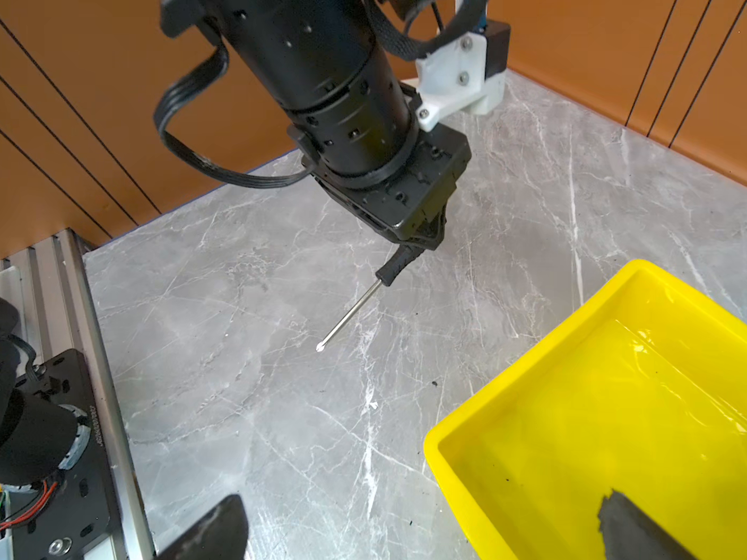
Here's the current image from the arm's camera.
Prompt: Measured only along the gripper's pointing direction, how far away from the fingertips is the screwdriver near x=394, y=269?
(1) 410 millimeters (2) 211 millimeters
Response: (2) 211 millimeters

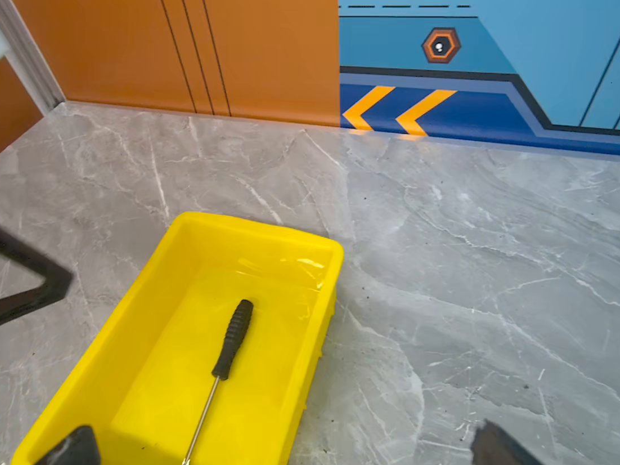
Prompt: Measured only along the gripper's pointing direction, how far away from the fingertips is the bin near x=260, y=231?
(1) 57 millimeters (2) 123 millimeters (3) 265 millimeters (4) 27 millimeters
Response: (3) 265 millimeters

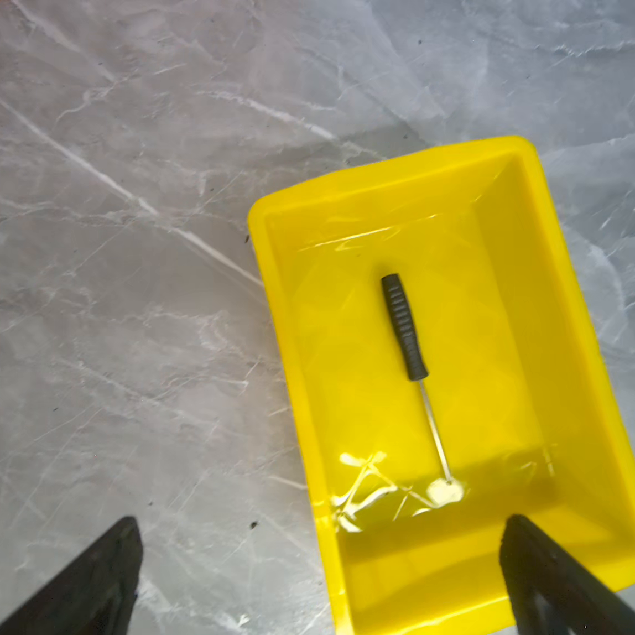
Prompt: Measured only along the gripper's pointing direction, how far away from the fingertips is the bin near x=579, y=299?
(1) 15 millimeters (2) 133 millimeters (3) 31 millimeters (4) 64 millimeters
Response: (2) 133 millimeters

